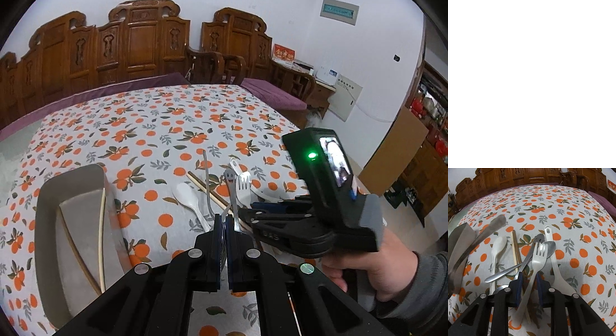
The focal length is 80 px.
**Question:** the depth at the white fork at (539, 258)?
1. 66mm 2. 137mm
**Answer:** 2

**Question:** the metal fork at (478, 240) further from lens than the surface at (492, 217)
1. Yes 2. No
**Answer:** 2

**Question:** What's nearer the camera in this picture, the surface at (565, 226) or the surface at (498, 298)?
1. the surface at (565, 226) 2. the surface at (498, 298)
**Answer:** 2

**Question:** Of the two, the surface at (530, 252) and the surface at (501, 301), which is closest to the camera?
1. the surface at (530, 252) 2. the surface at (501, 301)
**Answer:** 2

**Question:** What's the camera's distance to the surface at (521, 269)?
1. 205mm 2. 316mm 3. 133mm
**Answer:** 3

